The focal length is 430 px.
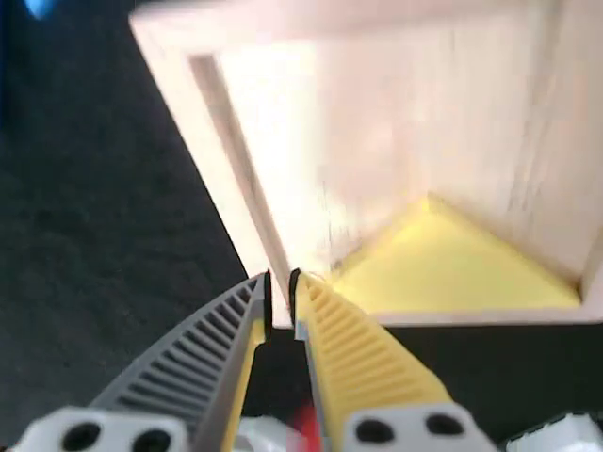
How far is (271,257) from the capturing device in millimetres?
147

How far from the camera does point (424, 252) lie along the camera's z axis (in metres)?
0.138

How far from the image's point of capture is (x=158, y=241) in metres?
0.154

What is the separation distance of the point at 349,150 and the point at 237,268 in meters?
0.068

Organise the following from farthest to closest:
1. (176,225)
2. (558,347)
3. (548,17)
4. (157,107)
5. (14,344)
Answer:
(14,344), (558,347), (176,225), (157,107), (548,17)

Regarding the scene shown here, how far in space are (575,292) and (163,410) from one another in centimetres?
13.7

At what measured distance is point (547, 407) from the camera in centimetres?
21.6

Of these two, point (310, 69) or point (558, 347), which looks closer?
point (310, 69)

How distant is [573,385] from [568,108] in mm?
153

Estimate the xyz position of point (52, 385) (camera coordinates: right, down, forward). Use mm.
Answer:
(-144, 100, 259)

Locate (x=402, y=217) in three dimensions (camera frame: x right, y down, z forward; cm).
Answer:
(3.4, -0.1, 13.2)

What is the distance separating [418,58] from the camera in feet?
0.323

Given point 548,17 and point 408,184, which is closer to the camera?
point 548,17

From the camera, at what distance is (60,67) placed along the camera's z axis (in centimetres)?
11.0

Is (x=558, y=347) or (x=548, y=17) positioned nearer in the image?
(x=548, y=17)

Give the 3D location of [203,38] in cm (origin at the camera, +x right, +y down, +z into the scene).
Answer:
(-2.0, -4.1, 9.6)

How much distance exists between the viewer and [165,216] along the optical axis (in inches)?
5.70

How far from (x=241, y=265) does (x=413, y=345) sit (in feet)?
0.278

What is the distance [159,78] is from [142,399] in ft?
0.237

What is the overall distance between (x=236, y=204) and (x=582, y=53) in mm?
94

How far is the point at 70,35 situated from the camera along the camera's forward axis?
104mm

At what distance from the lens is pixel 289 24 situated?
93 millimetres

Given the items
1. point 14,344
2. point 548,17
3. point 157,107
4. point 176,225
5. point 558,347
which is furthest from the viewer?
point 14,344
